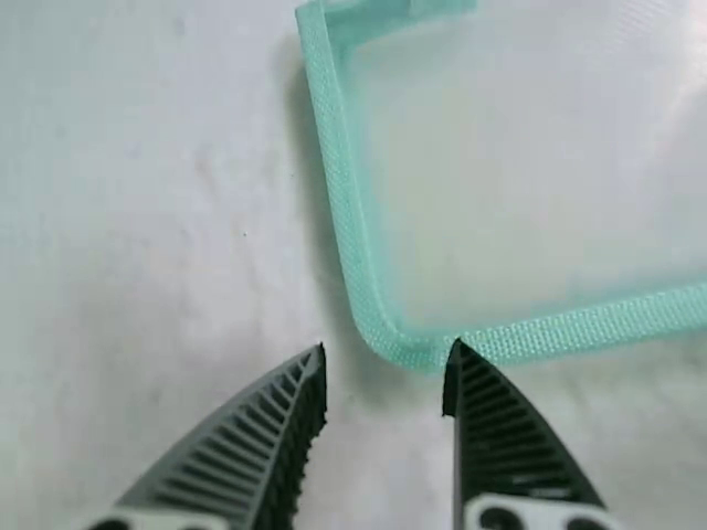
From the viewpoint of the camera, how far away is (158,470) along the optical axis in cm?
8.6

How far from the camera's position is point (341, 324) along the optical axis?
6.43 inches

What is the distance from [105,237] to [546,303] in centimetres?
15.8

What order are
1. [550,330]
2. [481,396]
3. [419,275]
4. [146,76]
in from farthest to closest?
[146,76]
[419,275]
[550,330]
[481,396]

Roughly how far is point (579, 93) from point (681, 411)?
0.101 meters

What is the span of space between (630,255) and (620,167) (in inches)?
1.11

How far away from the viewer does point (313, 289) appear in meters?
0.168

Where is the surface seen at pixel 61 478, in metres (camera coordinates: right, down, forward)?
(-0.101, 0.073, 0.173)

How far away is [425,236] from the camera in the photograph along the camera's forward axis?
16.4 centimetres

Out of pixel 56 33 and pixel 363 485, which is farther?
pixel 56 33

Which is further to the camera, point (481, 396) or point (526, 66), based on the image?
point (526, 66)

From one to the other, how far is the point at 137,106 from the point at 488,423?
0.178 metres

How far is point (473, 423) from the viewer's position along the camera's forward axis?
10.0 centimetres

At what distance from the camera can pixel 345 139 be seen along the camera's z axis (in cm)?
16.9

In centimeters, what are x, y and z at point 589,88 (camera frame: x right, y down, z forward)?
(7.7, -5.8, 16.3)

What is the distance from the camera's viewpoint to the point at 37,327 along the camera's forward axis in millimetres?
187

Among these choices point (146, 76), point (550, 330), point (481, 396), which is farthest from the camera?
point (146, 76)

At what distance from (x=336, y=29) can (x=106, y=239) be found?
0.116 metres

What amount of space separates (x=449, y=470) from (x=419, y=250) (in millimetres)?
68

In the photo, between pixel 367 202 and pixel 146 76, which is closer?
pixel 367 202

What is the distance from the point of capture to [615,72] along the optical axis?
6.38 inches

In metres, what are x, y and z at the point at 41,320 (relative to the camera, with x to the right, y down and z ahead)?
(-0.117, 0.020, 0.188)

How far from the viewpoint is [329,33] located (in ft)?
0.599
